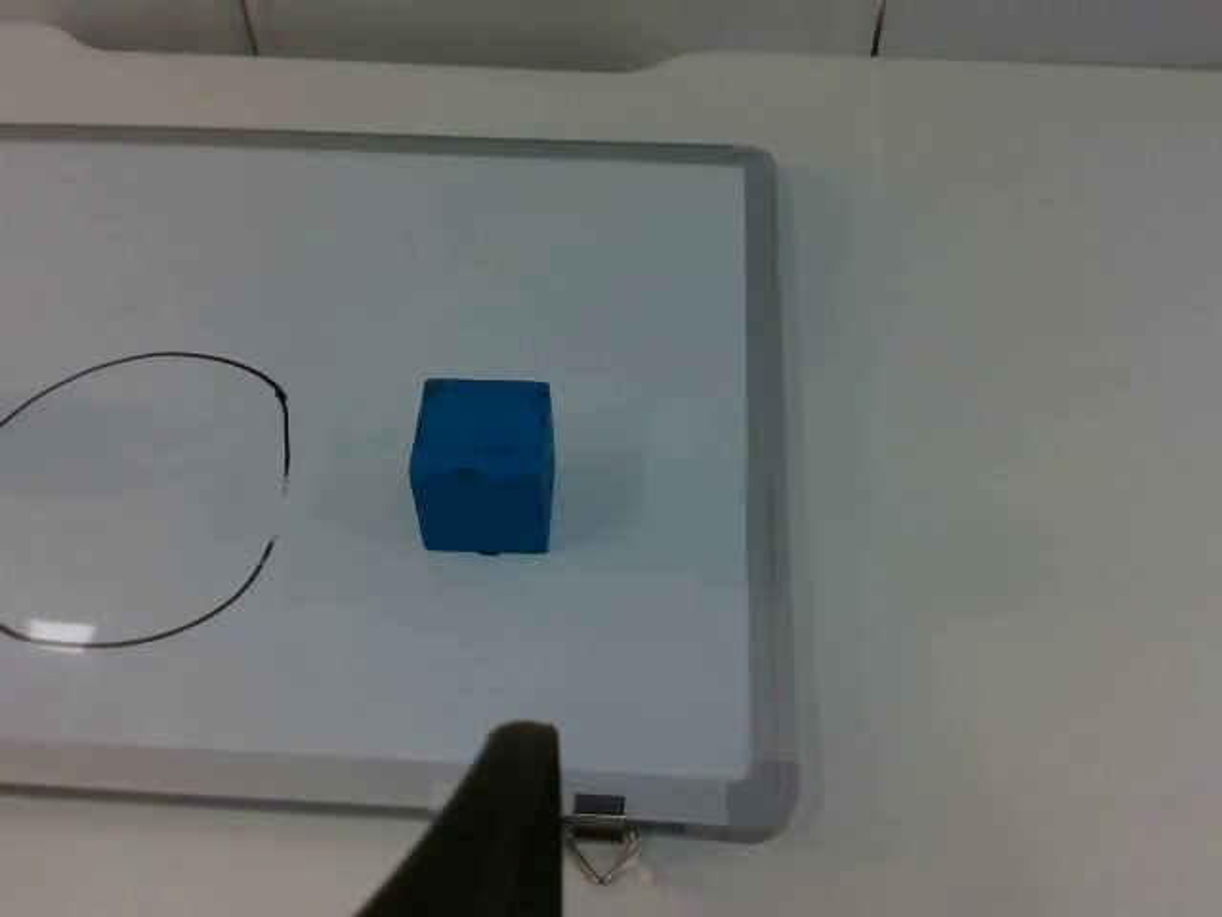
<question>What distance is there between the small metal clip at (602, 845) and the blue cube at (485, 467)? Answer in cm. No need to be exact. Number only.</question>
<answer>14</answer>
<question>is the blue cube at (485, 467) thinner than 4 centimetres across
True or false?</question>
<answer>false</answer>
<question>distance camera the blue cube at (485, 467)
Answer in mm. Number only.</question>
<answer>422</answer>
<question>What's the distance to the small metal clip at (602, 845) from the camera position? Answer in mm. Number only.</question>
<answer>391</answer>
